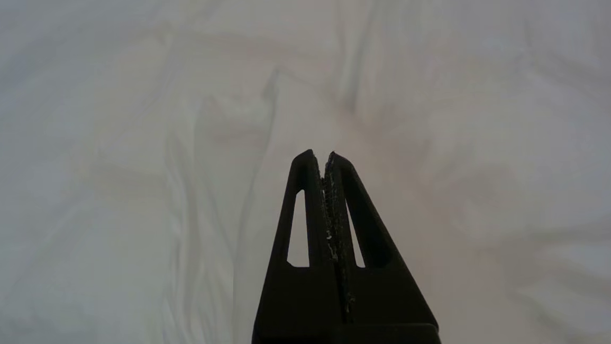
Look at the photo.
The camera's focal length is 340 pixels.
The surface at (58,64) and the surface at (441,69) differ in depth, and the closer of them is the surface at (441,69).
Depth comparison of the surface at (476,236) and the surface at (410,82): the farther is the surface at (410,82).
Between the surface at (509,281) and the surface at (157,261), the one closer to the camera is the surface at (509,281).
The estimated distance from the surface at (410,82) to the surface at (441,69) is 4.3 cm.
